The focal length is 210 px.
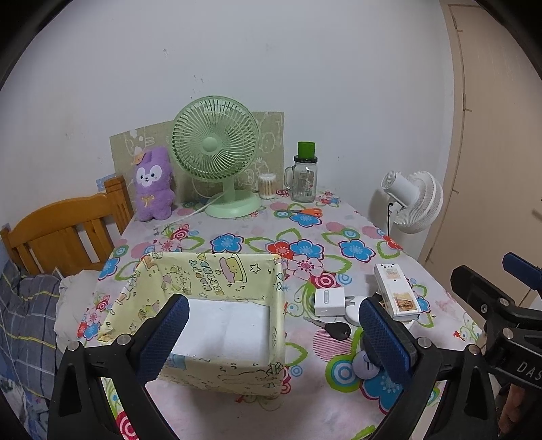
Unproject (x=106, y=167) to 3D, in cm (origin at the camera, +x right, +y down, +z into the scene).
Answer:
(-57.0, -23.9, 51.5)

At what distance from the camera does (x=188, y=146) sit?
1.373 feet

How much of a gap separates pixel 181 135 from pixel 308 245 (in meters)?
0.384

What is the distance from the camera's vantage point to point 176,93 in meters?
0.478

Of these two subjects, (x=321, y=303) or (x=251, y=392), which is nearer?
(x=251, y=392)

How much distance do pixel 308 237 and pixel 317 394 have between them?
34.1cm

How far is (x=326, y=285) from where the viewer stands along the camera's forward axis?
13.83 inches

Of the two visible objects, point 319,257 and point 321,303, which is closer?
point 321,303

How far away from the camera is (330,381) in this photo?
8.08 inches

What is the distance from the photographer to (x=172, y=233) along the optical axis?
0.500m

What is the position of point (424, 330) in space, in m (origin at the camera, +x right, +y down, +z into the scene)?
(0.245, 0.152, 0.245)

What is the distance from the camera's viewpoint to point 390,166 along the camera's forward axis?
829mm

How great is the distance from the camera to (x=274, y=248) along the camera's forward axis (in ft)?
1.457

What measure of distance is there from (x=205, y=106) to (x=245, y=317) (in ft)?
1.408

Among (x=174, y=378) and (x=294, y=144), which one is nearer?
(x=174, y=378)

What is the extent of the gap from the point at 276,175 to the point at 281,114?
0.706 feet

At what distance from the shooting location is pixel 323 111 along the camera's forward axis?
2.081ft

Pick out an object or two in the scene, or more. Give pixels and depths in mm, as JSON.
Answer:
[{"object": "yellow fabric bin", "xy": [217, 271], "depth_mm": 276}]
